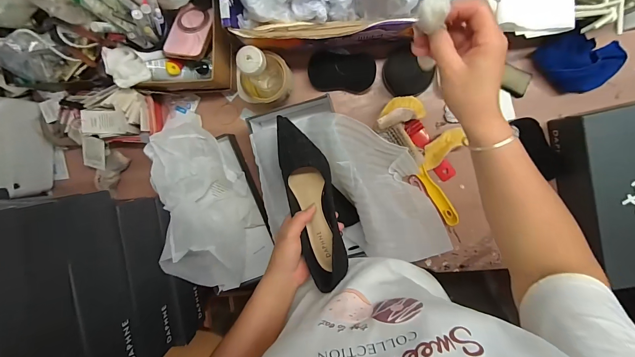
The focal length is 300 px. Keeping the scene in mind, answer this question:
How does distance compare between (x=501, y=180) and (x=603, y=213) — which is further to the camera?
(x=603, y=213)

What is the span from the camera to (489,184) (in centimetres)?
35.9

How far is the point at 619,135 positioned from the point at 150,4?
77.9cm

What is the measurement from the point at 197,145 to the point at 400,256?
1.446 ft

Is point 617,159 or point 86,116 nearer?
point 617,159

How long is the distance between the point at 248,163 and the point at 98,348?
38.6 cm

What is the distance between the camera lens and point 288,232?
0.420m

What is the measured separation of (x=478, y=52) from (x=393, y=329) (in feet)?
0.931

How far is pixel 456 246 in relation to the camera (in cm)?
61.9

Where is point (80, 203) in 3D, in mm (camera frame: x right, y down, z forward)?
(-325, 34, 418)

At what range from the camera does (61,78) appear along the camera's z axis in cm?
59.9

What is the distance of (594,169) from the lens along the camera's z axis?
0.493m

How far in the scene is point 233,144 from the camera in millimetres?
635

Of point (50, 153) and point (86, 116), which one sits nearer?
point (86, 116)

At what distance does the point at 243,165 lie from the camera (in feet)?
2.115

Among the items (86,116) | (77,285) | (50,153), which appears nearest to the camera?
(77,285)

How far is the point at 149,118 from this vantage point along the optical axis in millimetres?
597

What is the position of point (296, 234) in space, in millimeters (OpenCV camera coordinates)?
(-30, 79, 425)

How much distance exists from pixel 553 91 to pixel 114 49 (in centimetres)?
79.0

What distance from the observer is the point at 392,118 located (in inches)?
21.24

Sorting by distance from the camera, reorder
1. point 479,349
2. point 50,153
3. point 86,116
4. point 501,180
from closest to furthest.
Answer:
point 479,349
point 501,180
point 86,116
point 50,153

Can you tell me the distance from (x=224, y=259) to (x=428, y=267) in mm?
408

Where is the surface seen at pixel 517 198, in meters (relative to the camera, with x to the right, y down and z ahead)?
(0.223, 0.022, 0.339)
